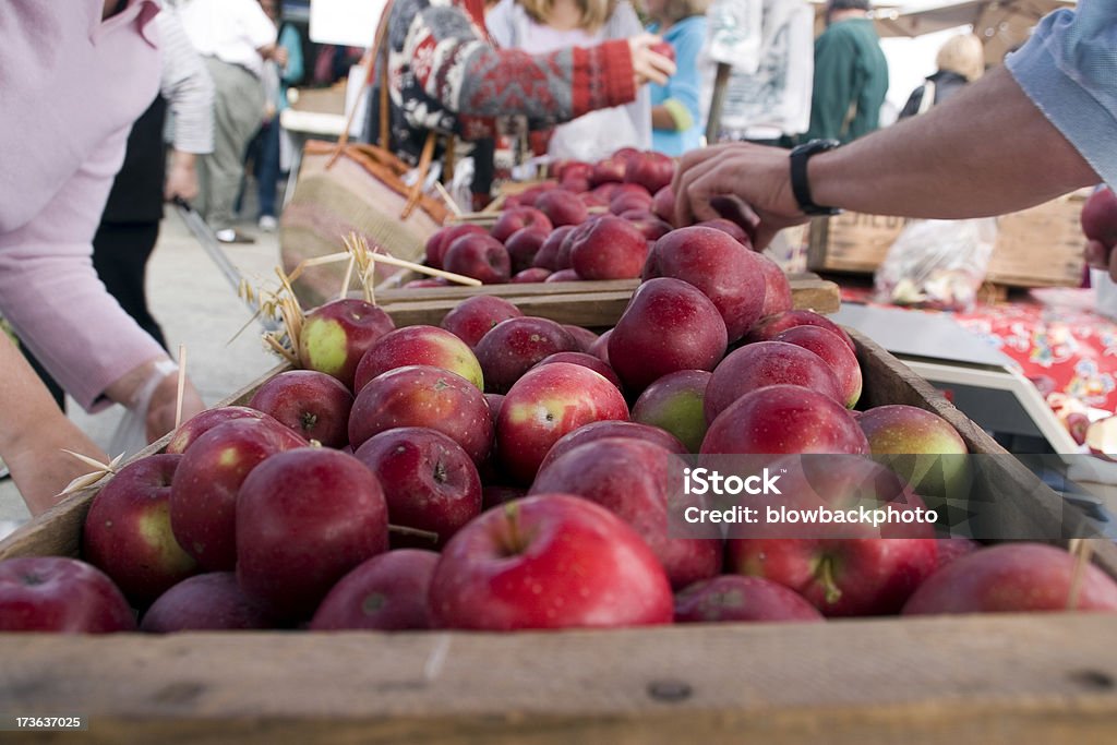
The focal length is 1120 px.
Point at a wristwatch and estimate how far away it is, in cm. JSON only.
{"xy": [801, 176], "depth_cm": 92.7}
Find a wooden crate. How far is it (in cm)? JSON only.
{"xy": [567, 300], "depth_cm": 83.5}
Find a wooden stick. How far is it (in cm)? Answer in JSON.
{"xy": [425, 269], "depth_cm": 80.9}
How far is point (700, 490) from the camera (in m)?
0.520
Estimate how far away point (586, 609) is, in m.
0.443
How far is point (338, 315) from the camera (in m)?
0.742
